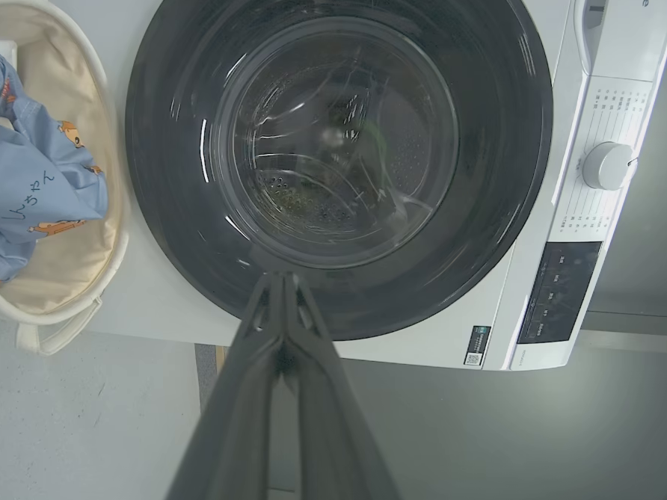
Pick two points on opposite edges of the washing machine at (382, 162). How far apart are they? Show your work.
Physical size ≈ 58.9 cm
Edge pixels: (125, 147), (630, 178)
Size in the image = √((630 - 125)² + (178 - 147)²) = 506 px
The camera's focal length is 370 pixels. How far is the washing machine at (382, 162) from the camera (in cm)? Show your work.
Depth = focal length × physical size / size in the image = 370 × 58.9 / 506 = 43.1 cm
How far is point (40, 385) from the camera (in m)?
0.623
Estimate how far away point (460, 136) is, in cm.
41.9
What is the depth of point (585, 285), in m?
0.456
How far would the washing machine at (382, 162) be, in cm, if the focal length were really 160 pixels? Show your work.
Depth = focal length × physical size / size in the image = 160 × 58.9 / 506 = 18.6 cm
